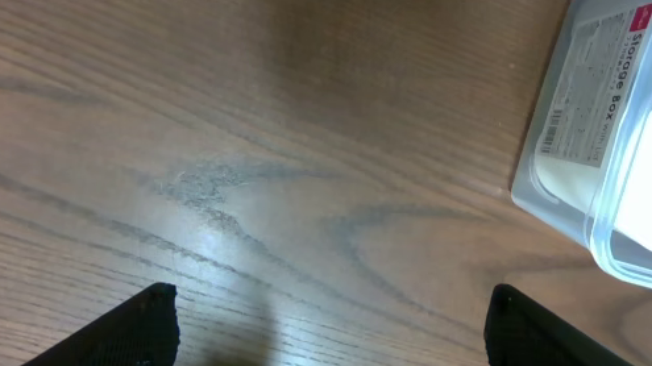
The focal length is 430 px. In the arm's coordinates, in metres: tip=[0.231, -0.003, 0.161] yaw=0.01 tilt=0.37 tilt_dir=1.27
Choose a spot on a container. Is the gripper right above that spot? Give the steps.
Container: pixel (602, 94)
Where the gripper would land: (296, 182)
Gap right in the picture ≈ 0.142 m
Gap up in the picture ≈ 0.054 m
Picture right, in the arm's axes = (cos(yaw), sin(yaw)) = (cos(0.01), sin(0.01)) = (1.000, 0.010)
Picture up, in the arm's axes = (-sin(yaw), cos(yaw)) = (-0.010, 1.000)
Move = gap right × picture right + gap up × picture up = 0.142 × (1.000, 0.010) + 0.054 × (-0.010, 1.000) = (0.141, 0.055) m
Target = tip + move = (0.231, -0.003) + (0.141, 0.055) = (0.372, 0.052) m
Length of the move = √(0.141² + 0.055²) = 0.151 m
Lined up (within 0.02 m)? 0.151 ≥ 0.02, so no
